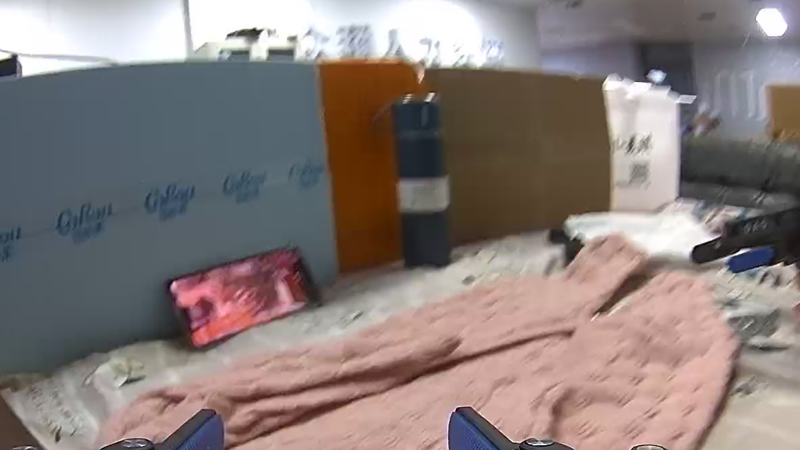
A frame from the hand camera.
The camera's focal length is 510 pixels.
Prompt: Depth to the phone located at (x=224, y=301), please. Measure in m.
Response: roughly 0.49 m

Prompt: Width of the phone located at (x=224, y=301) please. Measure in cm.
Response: roughly 7 cm

